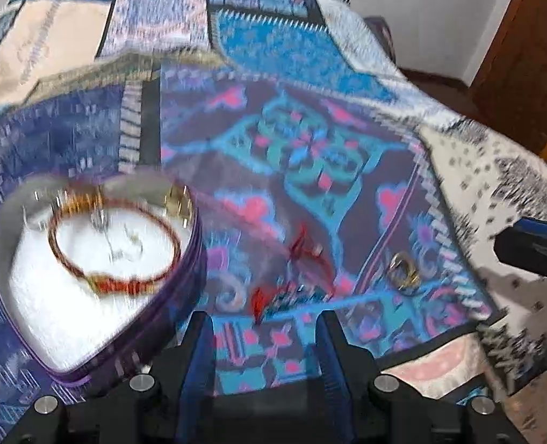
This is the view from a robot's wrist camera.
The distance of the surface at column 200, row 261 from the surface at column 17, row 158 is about 14.1 cm.
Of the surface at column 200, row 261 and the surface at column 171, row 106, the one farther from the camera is the surface at column 171, row 106.
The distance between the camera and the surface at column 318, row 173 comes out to 19.0 cm.
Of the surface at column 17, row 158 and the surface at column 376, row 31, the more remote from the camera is the surface at column 376, row 31.
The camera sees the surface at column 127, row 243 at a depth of 13.2 cm.
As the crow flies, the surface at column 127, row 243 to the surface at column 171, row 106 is 10.6 cm.
